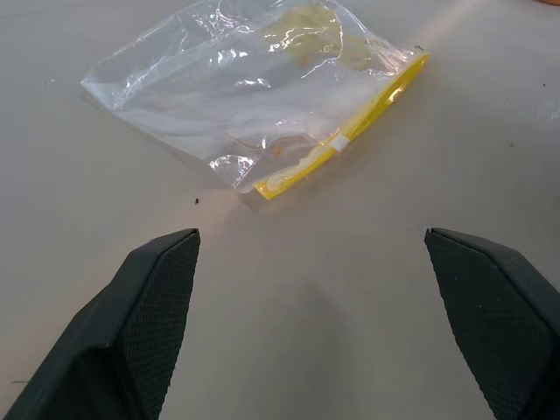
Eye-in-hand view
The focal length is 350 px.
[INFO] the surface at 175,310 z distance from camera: 8 centimetres
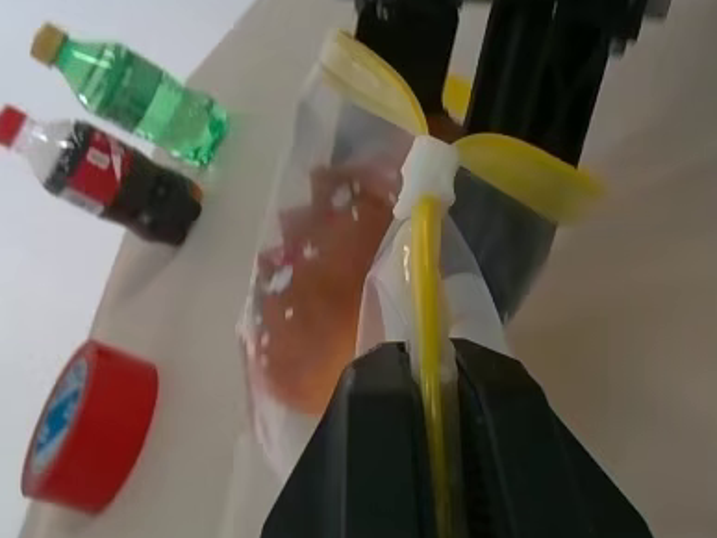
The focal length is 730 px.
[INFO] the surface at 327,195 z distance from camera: 17 centimetres
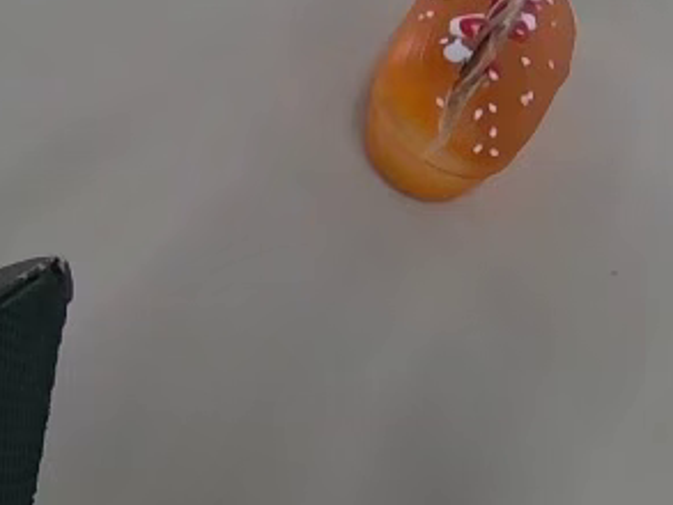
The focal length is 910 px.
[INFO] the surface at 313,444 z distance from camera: 19 centimetres
